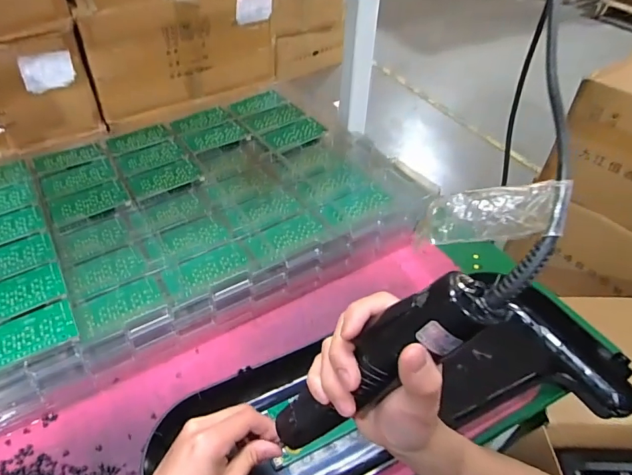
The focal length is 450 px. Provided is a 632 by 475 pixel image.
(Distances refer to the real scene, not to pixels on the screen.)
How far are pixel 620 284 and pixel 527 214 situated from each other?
108.5 cm

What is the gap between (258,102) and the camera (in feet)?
2.844

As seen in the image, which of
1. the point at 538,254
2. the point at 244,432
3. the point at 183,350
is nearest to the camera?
the point at 538,254

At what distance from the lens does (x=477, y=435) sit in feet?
1.562

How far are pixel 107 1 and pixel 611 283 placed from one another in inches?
53.97

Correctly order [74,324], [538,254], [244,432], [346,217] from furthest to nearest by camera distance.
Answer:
[346,217]
[74,324]
[244,432]
[538,254]

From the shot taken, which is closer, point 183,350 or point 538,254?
point 538,254

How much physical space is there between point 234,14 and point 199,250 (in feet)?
2.891

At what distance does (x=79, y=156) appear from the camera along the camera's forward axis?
2.372 feet

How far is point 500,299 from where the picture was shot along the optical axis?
0.243 m

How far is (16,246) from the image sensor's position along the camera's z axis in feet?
1.833

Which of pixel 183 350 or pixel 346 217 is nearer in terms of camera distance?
pixel 183 350

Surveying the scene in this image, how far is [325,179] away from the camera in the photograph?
0.696 metres

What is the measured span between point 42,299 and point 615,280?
48.33 inches

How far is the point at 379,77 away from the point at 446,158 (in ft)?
2.456

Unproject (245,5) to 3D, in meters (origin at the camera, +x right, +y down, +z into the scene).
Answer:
(-0.190, -0.614, 1.202)

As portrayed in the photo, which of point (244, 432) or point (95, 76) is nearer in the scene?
point (244, 432)

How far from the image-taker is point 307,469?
438 mm

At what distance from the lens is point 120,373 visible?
504mm

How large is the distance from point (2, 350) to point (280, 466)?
0.315 m

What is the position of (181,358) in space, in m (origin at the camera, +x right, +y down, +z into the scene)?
(-0.163, 0.146, 0.521)

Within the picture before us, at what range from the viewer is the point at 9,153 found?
3.530ft

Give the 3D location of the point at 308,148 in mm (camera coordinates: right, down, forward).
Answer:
(-15, -150, 762)
